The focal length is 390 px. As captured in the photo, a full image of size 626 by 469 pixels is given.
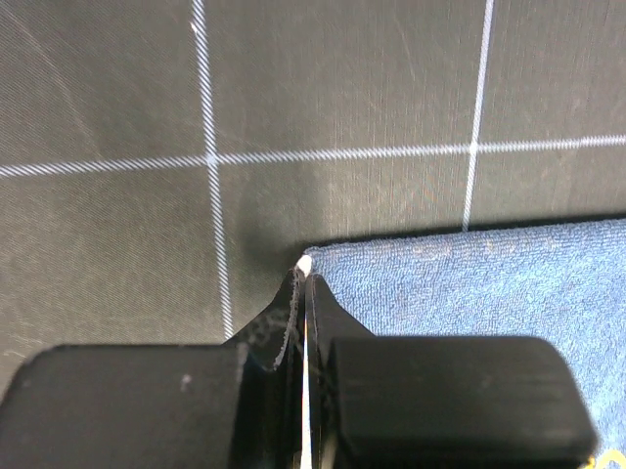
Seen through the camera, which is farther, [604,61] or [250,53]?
[604,61]

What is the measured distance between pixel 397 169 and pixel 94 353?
13.4 cm

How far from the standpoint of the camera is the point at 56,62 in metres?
0.11

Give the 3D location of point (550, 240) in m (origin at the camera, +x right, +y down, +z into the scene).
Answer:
(0.107, 0.002, 0.172)

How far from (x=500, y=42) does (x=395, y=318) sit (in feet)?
0.39

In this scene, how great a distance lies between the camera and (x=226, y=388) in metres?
0.03

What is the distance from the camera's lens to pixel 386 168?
0.15 m

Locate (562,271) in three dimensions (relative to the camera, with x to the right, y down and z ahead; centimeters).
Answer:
(11.7, 1.6, 17.8)

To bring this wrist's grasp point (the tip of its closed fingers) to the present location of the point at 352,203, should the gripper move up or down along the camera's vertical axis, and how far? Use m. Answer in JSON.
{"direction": "up", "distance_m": 0.031}

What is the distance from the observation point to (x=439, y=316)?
0.558 ft

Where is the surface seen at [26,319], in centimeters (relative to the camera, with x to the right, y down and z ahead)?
(-10.2, 3.0, 13.5)

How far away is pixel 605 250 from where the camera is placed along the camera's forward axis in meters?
0.18

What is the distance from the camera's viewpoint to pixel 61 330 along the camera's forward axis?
0.456 ft

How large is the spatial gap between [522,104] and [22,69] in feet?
0.58

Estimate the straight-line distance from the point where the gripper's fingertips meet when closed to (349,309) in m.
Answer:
0.03

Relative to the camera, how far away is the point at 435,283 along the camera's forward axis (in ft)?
0.54

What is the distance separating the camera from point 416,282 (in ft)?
0.54

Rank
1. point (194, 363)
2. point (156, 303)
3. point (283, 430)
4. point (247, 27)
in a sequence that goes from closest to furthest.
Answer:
point (194, 363) < point (283, 430) < point (247, 27) < point (156, 303)

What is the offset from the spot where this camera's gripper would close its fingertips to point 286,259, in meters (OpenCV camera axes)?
(-0.008, -0.009, 0.002)

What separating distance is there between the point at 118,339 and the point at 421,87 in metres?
0.15

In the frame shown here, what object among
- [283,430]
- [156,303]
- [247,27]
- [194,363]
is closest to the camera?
[194,363]

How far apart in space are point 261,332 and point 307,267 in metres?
0.07

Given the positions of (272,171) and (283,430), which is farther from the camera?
(272,171)

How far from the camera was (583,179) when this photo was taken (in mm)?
175

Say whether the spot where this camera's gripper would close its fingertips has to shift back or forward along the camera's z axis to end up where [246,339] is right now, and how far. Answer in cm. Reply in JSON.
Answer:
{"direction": "back", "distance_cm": 6.5}

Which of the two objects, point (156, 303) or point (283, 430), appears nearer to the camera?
point (283, 430)

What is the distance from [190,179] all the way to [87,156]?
33 mm
